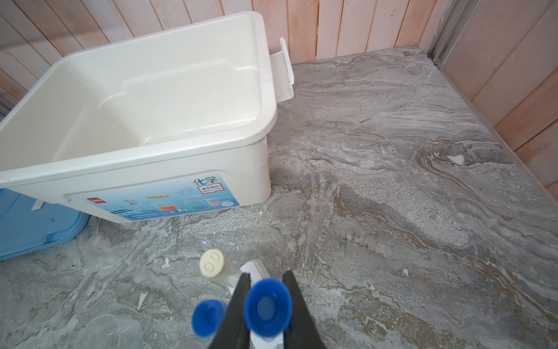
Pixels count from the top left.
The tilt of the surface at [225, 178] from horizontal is 87 deg.
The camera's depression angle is 58 deg.
